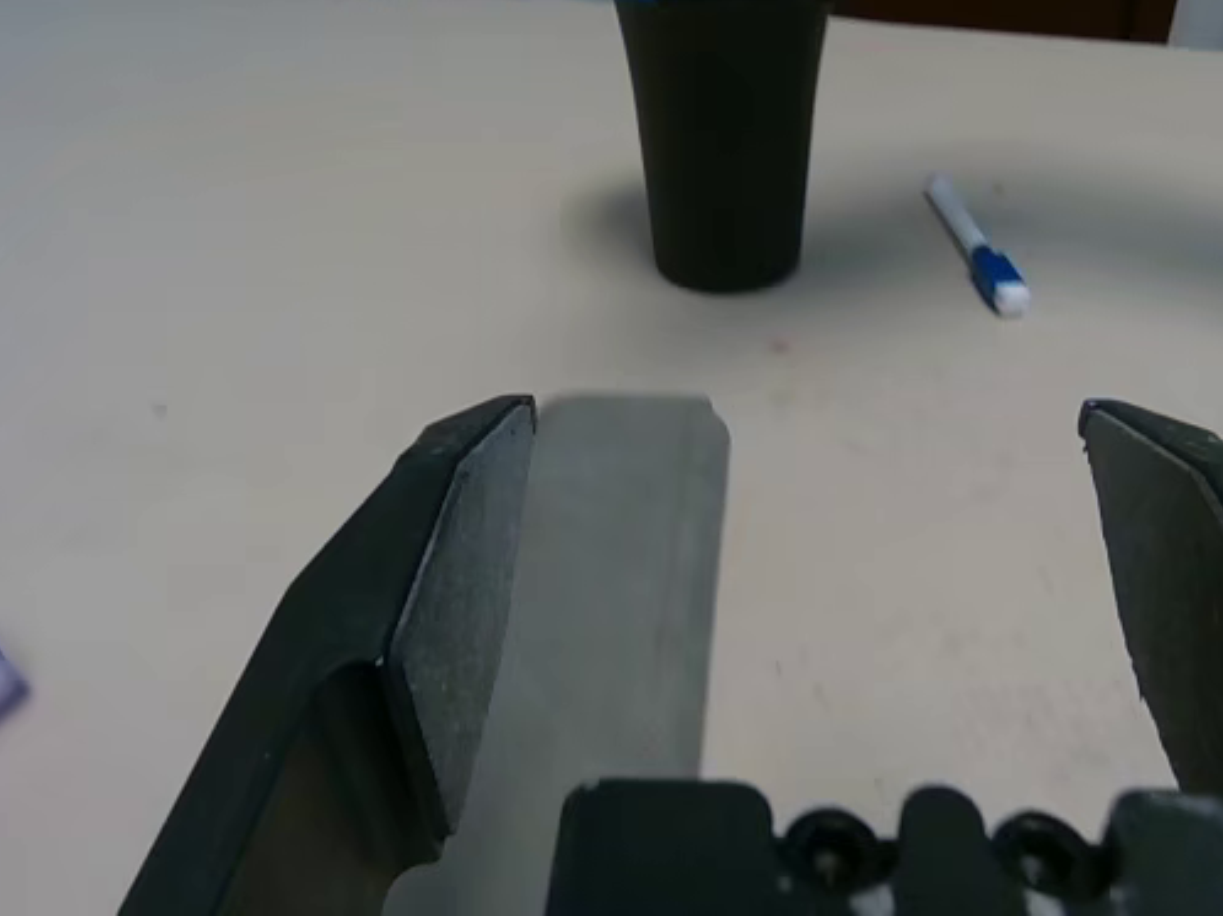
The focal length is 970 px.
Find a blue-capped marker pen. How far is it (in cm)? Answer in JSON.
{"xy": [998, 278], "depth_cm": 35.9}
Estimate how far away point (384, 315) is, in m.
0.37
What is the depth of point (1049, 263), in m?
0.39
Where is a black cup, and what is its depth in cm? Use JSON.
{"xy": [720, 25], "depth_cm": 30.6}
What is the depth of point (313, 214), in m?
0.44
